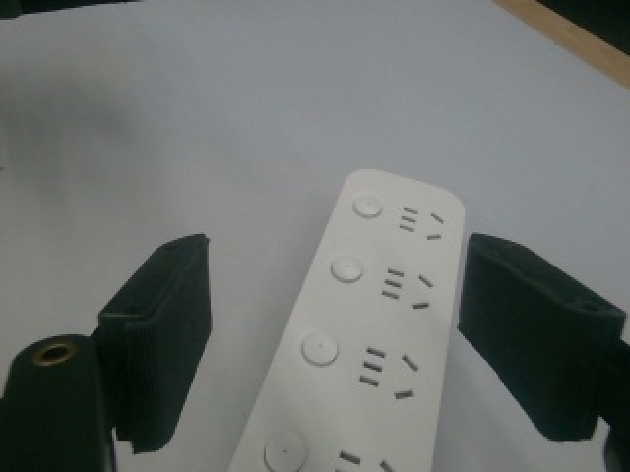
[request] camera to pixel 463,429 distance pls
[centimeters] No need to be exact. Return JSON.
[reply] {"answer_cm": 20}
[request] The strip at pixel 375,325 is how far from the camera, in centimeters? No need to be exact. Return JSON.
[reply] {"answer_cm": 19}
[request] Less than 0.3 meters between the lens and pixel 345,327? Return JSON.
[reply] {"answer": true}
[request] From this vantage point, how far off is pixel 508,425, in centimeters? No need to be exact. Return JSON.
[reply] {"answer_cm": 20}
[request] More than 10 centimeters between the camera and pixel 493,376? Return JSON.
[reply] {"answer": true}
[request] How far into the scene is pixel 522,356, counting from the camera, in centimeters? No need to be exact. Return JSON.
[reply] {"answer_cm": 9}
